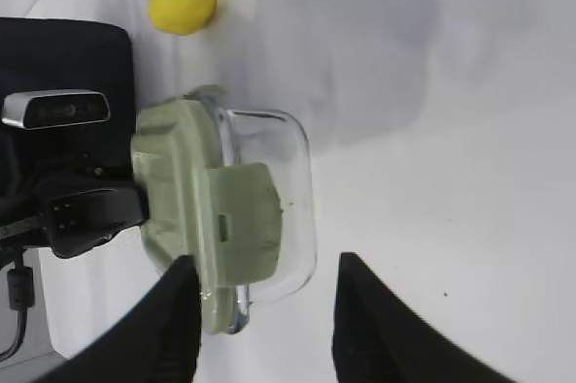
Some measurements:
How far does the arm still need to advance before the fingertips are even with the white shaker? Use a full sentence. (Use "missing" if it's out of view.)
missing
Point to a yellow lemon, then give the depth in centimeters. (Use "missing" if it's out of view.)
(183,1), 39.8 centimeters
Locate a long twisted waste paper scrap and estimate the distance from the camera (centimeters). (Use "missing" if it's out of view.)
missing
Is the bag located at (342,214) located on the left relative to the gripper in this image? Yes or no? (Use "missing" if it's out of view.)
missing
